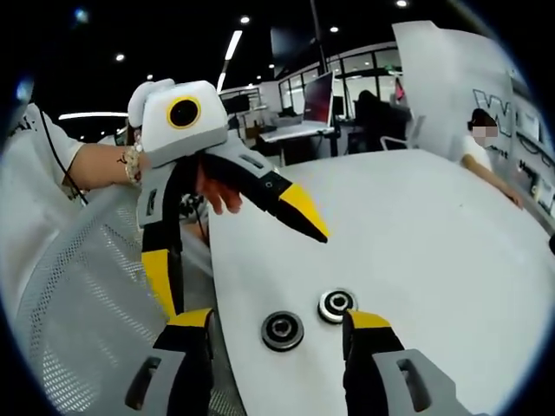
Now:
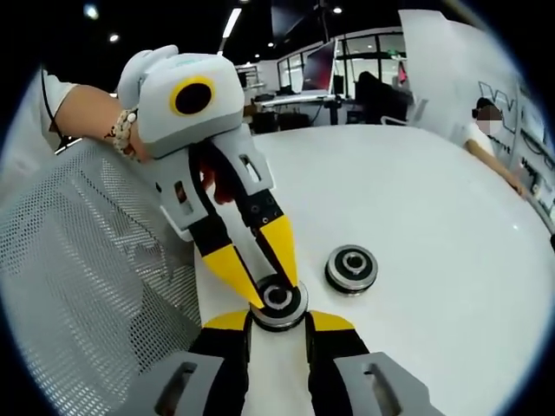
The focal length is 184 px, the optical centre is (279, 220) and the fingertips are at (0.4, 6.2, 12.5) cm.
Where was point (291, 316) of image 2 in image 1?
[291, 340]
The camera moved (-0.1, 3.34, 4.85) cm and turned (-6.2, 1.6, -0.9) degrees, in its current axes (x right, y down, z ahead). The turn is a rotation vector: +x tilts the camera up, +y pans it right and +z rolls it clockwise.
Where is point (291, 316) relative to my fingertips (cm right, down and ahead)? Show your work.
Same point in image 1: (291, 340)
Lens distortion: too large to triangulate
Depth by eye ≈ 10.9 cm
Right of the camera ≈ 0.8 cm
Down from the camera ≈ 6.3 cm
From the fingertips = (right, down, depth) - fingertips = (0.8, 6.3, 10.9) - (0.4, 6.2, 12.5) = (0.4, 0.1, -1.6) cm
Between the fingers? yes
